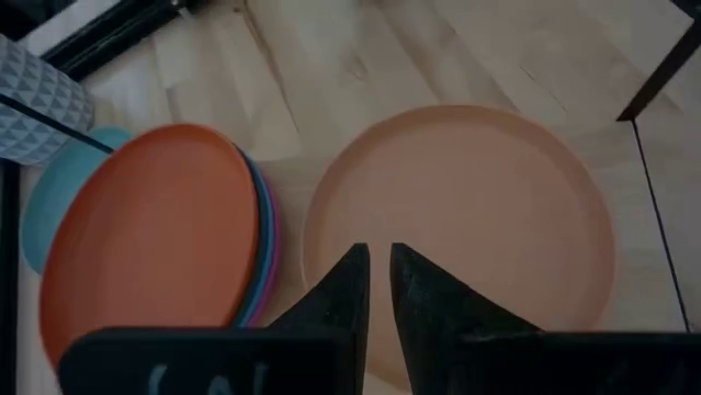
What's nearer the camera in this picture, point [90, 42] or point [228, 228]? point [228, 228]
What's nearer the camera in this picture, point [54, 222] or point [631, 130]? point [631, 130]
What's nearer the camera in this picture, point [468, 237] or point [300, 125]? point [468, 237]
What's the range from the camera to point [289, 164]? approximately 36.5 cm
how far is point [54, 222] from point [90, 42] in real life approximately 29.1 cm
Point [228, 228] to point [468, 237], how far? approximately 17.5 cm
